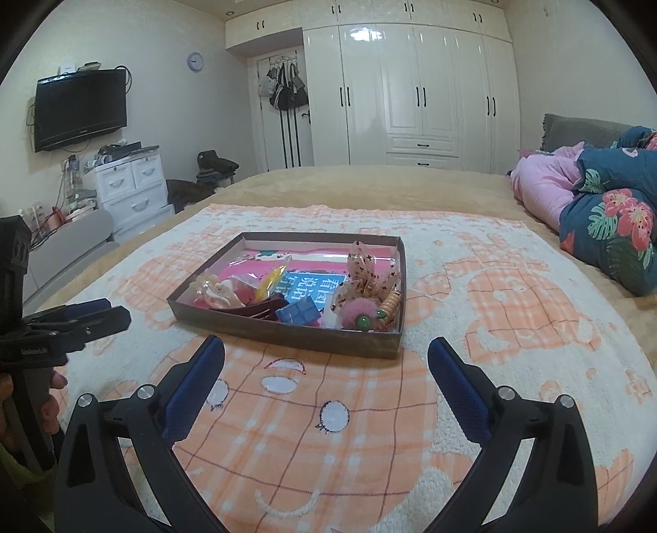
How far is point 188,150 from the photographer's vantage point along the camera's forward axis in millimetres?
1985

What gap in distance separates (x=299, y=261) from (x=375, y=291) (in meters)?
0.18

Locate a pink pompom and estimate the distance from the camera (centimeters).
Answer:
(355, 312), 24.0 centimeters

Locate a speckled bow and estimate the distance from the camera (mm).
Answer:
(366,279), 296 mm

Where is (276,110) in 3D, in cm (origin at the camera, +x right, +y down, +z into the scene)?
(-65.6, -214.1, 284.5)

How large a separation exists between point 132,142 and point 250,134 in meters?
1.96

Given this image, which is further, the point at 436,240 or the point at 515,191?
the point at 515,191

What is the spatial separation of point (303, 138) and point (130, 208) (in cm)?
241.0

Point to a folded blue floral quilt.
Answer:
(612, 222)

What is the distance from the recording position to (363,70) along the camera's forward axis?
1.98m

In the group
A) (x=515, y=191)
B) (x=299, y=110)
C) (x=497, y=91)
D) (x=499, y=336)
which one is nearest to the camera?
(x=499, y=336)

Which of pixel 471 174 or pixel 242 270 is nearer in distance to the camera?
pixel 242 270

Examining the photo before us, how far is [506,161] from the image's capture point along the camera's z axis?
2.05 metres

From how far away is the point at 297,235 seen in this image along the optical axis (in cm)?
45.4

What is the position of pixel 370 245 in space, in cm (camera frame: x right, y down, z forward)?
(7.6, -4.2, 42.5)

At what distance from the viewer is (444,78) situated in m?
1.81

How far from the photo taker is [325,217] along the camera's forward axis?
1.991ft

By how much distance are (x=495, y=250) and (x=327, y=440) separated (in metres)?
0.45

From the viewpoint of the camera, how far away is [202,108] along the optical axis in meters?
2.02

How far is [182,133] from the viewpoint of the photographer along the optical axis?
1.85 metres

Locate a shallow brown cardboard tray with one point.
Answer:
(288, 334)

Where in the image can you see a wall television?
(80,109)

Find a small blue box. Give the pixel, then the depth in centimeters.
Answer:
(298, 313), 27.6 centimeters
